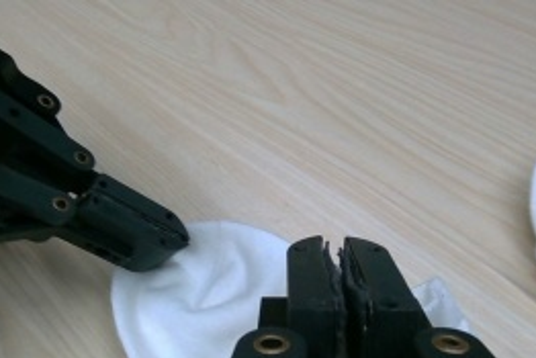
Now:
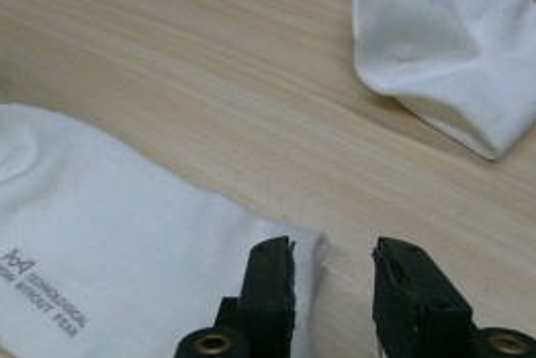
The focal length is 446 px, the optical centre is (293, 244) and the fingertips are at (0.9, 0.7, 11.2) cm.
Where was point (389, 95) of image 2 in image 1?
out of view
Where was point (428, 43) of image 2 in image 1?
out of view
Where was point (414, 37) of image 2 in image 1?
out of view
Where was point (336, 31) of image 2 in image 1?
[499, 192]
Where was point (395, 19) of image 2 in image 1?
out of view
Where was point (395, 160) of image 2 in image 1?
out of view
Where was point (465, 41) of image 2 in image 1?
out of view
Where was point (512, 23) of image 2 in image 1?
out of view
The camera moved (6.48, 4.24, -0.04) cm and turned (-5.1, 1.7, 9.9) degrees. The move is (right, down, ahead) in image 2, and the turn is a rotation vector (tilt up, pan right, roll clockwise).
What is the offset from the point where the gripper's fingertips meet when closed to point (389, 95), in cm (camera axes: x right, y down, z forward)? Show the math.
Same point in image 1: out of view, so can't triangulate
Depth by eye ≈ 17.6 cm
Right of the camera = (x - centre x) × depth / focal length = (389 - 293) × 17.6 / 446 = 3.8 cm
Down from the camera = (y - centre y) × depth / focal length = (95 - 244) × 17.6 / 446 = -5.9 cm
Offset = (right, down, depth) - fingertips = (3.8, -5.9, 17.6) - (0.9, 0.7, 11.2) = (2.9, -6.6, 6.4) cm
Would closing now pinch that exact spot? no
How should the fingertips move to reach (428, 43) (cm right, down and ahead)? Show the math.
Same point in image 1: out of view, so can't triangulate
Depth by eye ≈ 17.8 cm
Right of the camera = (x - centre x) × depth / focal length = (428 - 293) × 17.8 / 446 = 5.4 cm
Down from the camera = (y - centre y) × depth / focal length = (43 - 244) × 17.8 / 446 = -8.0 cm
Offset = (right, down, depth) - fingertips = (5.4, -8.0, 17.8) - (0.9, 0.7, 11.2) = (4.5, -8.7, 6.6) cm
Would closing now pinch that exact spot? no
